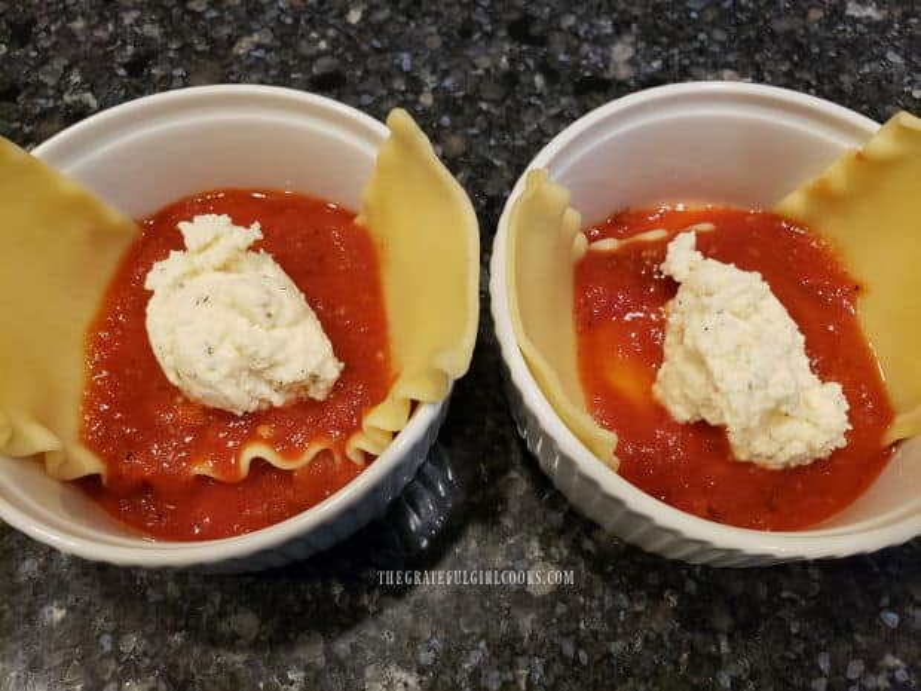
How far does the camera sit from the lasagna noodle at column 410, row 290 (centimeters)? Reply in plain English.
Estimated at 26.4 cm.
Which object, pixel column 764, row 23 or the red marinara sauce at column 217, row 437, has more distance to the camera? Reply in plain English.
Pixel column 764, row 23 sits farther back.
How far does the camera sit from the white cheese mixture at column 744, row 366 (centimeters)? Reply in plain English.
That's 25.5 cm.
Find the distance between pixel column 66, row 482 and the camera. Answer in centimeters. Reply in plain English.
Somewhere near 25.3 cm.
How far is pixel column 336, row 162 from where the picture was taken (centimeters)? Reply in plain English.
28.6 cm.
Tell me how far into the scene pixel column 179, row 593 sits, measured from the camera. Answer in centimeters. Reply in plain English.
That's 27.5 cm.
